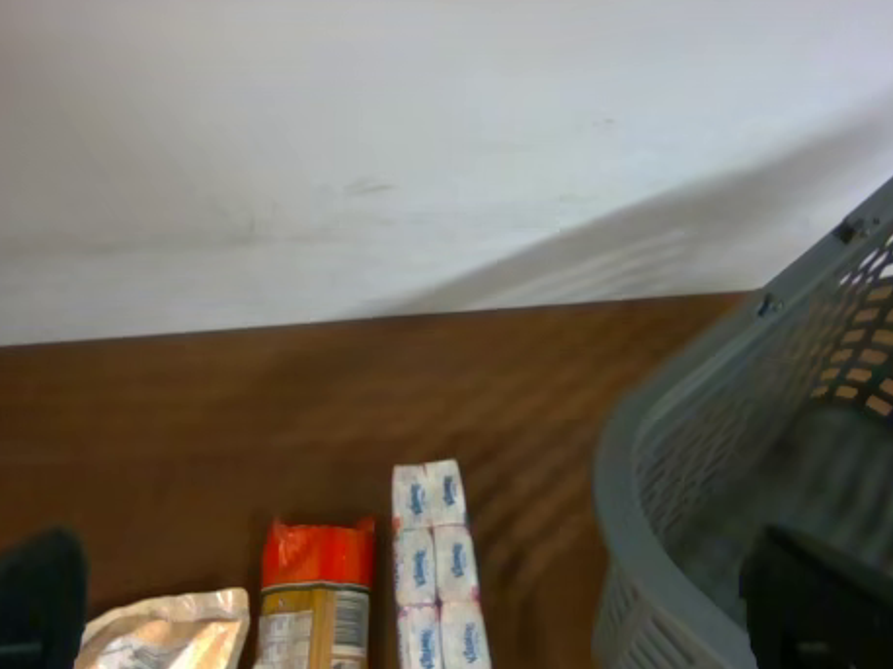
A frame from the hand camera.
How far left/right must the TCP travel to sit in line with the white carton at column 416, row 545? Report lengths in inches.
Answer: left: 0.6
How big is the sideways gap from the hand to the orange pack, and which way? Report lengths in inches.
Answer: left: 3.7
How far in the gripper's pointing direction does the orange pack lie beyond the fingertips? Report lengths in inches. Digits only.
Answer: 11.5
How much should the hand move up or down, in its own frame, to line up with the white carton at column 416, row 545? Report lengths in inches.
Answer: down: 10.4
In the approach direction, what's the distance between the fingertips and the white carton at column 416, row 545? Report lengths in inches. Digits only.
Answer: 10.7
